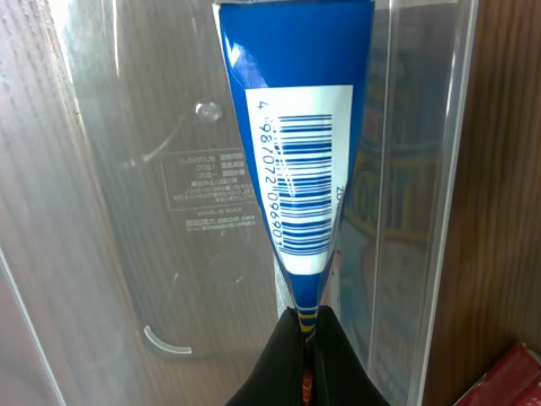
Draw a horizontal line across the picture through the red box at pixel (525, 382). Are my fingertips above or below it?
Above.
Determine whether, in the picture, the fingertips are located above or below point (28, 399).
Above.
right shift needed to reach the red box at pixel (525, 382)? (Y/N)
Y.
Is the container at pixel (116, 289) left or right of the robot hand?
Left.
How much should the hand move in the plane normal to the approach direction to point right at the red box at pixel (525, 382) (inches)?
Right: 5.9 in / down: 5.8 in.
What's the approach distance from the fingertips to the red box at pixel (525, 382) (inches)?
4.2 in.
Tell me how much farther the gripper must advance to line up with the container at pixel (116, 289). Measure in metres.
0.086 m.
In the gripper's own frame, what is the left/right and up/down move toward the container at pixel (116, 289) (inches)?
Left: 4.1 in / down: 2.1 in.
